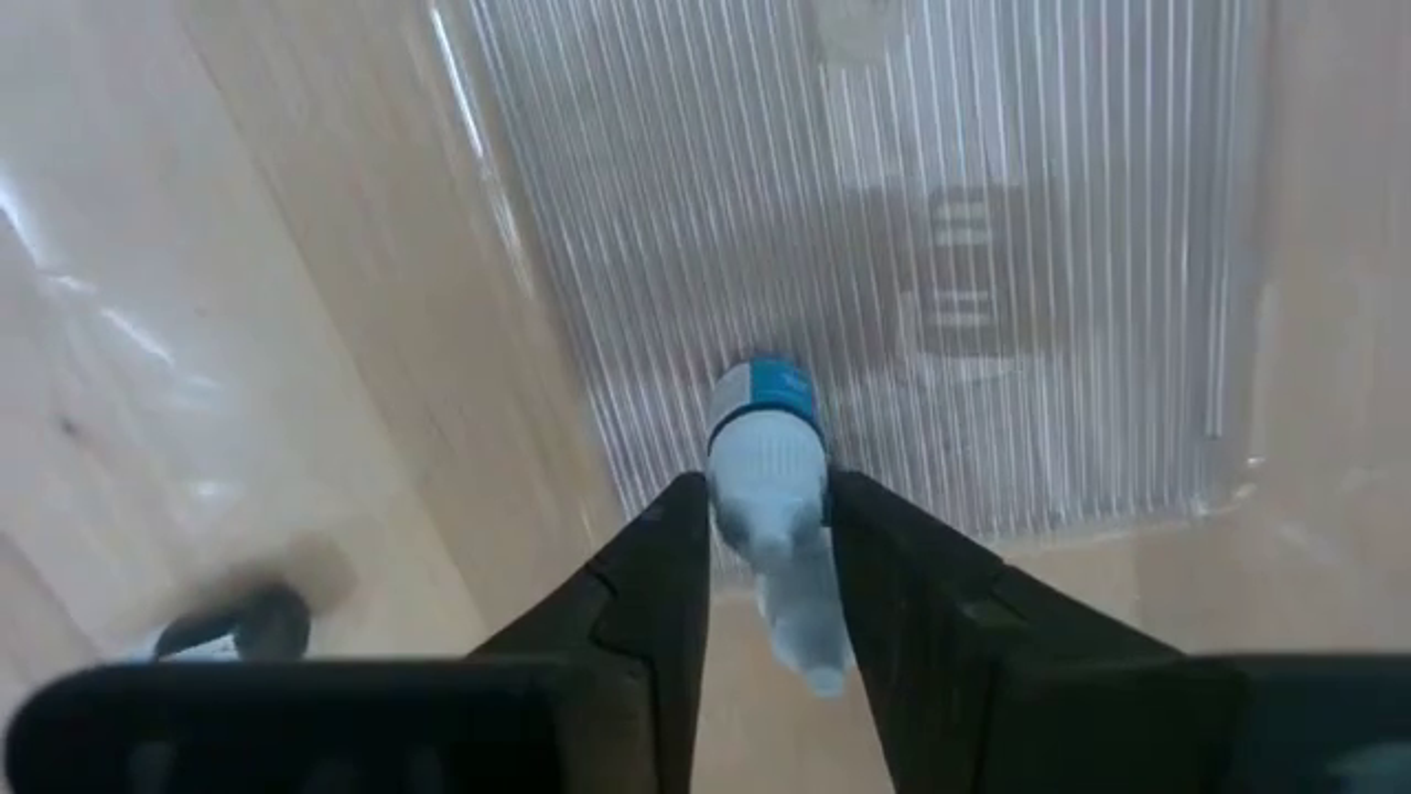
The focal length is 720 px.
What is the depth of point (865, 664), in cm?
8.8
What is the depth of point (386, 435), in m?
0.145
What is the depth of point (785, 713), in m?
0.170
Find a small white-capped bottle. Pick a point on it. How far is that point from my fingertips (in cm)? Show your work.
Where the fingertips would meet: at (772, 518), depth ~ 10.9 cm
Small white-capped bottle: at (766, 466), depth ~ 10.0 cm
Forward = object depth - fingertip depth = 10.0 - 10.9 = -0.9 cm
Right of the fingertips ~ -0.2 cm
Down from the fingertips ~ -0.9 cm
Straight-line distance = sqrt(forward**2 + right**2 + down**2) = sqrt((-0.9)**2 + (-0.2)**2 + (-0.9)**2) = 1.3 cm
